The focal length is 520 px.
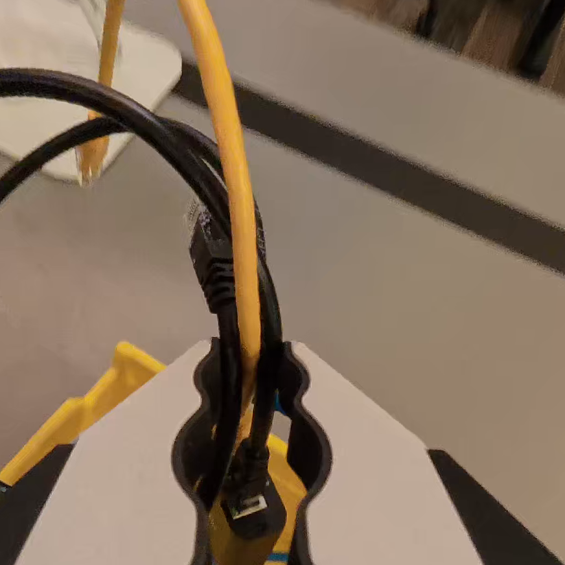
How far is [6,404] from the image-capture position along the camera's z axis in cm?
30.2

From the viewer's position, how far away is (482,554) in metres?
0.070

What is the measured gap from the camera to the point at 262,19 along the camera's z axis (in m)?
0.545

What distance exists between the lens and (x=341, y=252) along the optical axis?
0.408 m

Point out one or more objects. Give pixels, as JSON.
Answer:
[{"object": "yellow cord", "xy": [211, 56]}]

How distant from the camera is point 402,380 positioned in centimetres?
35.3

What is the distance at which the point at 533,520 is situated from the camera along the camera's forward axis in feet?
1.013

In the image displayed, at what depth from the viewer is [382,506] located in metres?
0.077

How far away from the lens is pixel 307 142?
0.466 meters

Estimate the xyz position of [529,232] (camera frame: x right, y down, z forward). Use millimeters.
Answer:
(193, -30, 445)

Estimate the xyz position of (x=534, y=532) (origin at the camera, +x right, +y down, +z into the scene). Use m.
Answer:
(0.155, 0.156, 0.305)
